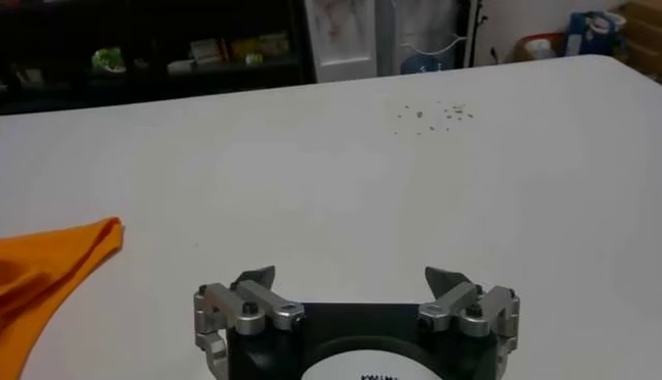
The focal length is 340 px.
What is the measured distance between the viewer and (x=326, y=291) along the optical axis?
0.29m

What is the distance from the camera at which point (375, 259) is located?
30.6 cm

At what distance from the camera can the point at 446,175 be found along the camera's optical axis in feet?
1.25

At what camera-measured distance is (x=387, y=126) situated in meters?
0.48

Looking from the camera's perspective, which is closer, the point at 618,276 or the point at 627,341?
the point at 627,341

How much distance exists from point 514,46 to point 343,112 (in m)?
1.87

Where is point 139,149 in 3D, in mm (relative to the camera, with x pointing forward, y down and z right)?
(515, -64, -299)

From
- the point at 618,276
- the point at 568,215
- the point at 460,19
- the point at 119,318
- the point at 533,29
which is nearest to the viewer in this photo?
the point at 618,276

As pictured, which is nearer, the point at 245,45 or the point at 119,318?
the point at 119,318

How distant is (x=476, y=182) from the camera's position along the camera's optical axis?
367 millimetres

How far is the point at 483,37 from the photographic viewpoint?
1.90m

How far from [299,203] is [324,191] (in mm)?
32

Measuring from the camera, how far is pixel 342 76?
1649 mm

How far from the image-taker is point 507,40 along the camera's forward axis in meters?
1.91

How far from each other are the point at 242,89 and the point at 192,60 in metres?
0.30

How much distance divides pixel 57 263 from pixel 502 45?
220.5 cm

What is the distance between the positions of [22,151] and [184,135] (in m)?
0.28

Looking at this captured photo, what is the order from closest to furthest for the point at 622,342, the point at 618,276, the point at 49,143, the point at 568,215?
the point at 622,342 < the point at 618,276 < the point at 568,215 < the point at 49,143

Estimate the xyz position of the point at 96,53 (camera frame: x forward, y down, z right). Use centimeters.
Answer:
(171.9, -70.8, -122.0)

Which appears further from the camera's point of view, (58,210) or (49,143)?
(49,143)

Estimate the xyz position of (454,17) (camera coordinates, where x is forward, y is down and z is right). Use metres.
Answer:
(1.804, -0.935, 0.642)

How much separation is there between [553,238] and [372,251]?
0.16 metres

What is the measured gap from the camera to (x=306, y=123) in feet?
1.68
